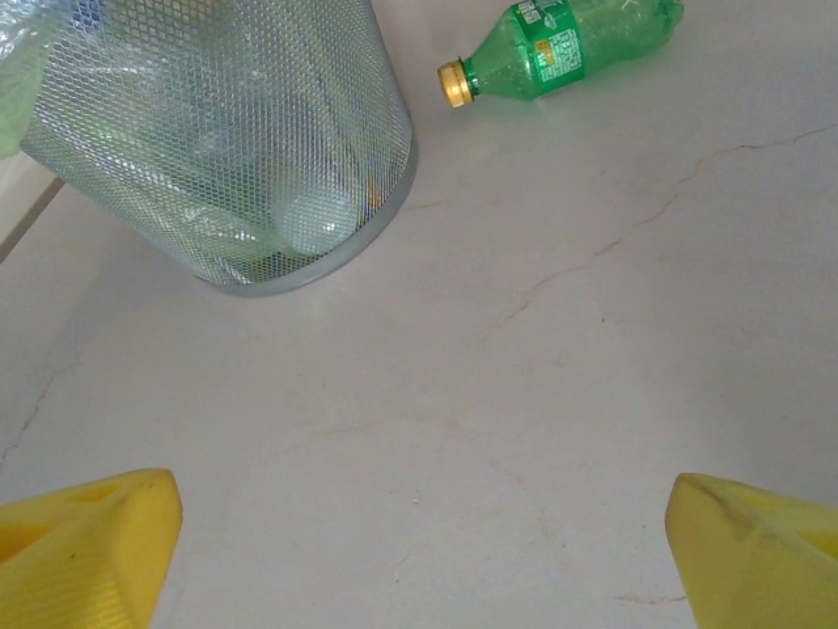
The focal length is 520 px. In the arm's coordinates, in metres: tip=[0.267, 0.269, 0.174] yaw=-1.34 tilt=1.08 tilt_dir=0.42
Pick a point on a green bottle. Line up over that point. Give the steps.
Green bottle: pixel (545, 45)
Where the gripper would land: (543, 586)
Gap right in the picture ≈ 0.047 m
Gap up in the picture ≈ 0.302 m
Picture right, in the arm's axes = (cos(yaw), sin(yaw)) = (cos(-1.34), sin(-1.34)) = (0.229, -0.973)
Picture up, in the arm's axes = (-sin(yaw), cos(yaw)) = (0.973, 0.229)
Move = gap right × picture right + gap up × picture up = 0.047 × (0.229, -0.973) + 0.302 × (0.973, 0.229) = (0.305, 0.023) m
Target = tip + move = (0.267, 0.269) + (0.305, 0.023) = (0.572, 0.292) m
Length of the move = √(0.305² + 0.023²) = 0.306 m
Lined up before the move (within 0.02 m)? 0.306 ≥ 0.02, so no
